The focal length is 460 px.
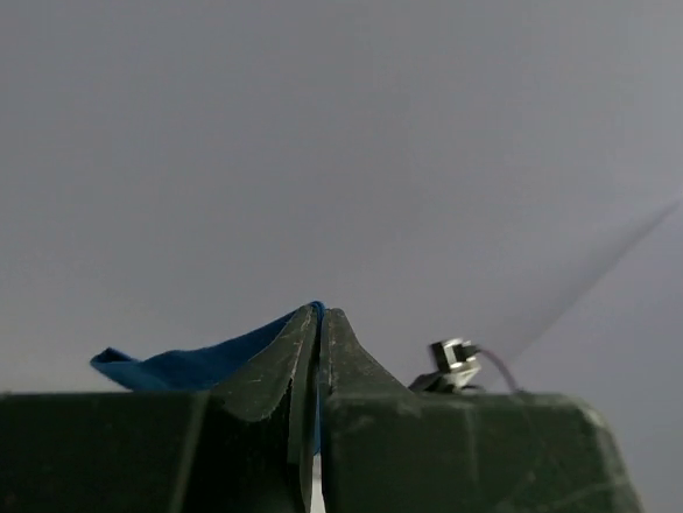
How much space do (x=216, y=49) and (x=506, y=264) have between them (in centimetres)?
59.0

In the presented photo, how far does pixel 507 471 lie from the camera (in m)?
0.03

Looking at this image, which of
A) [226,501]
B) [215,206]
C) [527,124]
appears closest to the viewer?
[226,501]

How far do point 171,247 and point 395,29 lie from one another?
40.4 cm

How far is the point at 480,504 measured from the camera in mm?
29

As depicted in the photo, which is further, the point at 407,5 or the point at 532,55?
the point at 532,55

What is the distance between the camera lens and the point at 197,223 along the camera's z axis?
61.7 cm

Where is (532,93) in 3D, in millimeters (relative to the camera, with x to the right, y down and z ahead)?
(271, -231, 650)

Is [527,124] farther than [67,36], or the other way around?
[527,124]

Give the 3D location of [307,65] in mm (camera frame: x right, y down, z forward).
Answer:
(-41, -228, 548)

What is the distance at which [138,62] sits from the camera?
1.638ft

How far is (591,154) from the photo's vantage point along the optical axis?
2.423 feet

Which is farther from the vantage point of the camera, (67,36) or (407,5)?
(407,5)

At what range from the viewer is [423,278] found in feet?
2.57

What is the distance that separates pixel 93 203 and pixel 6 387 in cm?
35.5

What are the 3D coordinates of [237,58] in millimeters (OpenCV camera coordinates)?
(-120, -227, 525)

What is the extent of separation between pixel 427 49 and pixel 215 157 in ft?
0.98

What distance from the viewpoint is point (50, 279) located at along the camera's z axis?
23.77 inches

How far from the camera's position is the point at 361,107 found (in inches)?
23.31

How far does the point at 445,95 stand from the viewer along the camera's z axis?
2.020 ft

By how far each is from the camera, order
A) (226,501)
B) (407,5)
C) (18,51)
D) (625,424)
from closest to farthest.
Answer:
(226,501), (18,51), (407,5), (625,424)

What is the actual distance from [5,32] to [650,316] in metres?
1.08

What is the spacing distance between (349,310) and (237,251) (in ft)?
0.74
